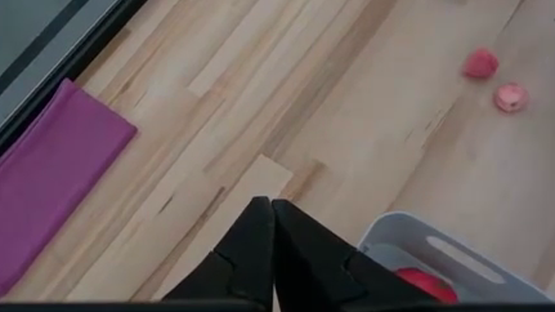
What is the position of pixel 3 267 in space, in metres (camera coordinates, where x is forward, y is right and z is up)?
(0.398, -0.281, -0.115)

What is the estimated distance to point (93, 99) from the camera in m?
0.47

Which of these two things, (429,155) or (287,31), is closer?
(429,155)

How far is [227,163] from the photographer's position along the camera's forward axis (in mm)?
439

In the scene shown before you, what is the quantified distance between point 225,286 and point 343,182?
369 millimetres

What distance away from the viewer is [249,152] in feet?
1.45

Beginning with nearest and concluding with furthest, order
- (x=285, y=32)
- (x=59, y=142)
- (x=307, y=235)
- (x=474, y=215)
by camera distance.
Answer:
1. (x=307, y=235)
2. (x=474, y=215)
3. (x=59, y=142)
4. (x=285, y=32)

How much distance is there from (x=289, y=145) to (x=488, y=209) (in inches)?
7.68

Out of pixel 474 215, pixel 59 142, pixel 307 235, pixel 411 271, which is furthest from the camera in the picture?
pixel 59 142

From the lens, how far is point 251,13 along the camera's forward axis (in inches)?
19.88

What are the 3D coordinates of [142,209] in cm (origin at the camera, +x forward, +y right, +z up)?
(42.6, -14.2, -5.6)

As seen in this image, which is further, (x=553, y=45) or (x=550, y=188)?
(x=553, y=45)

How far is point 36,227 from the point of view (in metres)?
0.41

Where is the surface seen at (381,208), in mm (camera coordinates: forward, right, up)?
(412, 98, -50)

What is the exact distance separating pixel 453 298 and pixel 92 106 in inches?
16.14

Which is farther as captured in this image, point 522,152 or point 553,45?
point 553,45

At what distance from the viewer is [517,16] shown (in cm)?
47.8

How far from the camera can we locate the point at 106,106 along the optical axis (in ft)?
1.52

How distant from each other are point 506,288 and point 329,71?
10.35 inches

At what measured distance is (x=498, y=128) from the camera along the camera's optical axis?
1.423 feet

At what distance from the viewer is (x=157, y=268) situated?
1.322 feet

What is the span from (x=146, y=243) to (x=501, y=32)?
1.436 ft

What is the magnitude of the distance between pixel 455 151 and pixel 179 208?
280mm
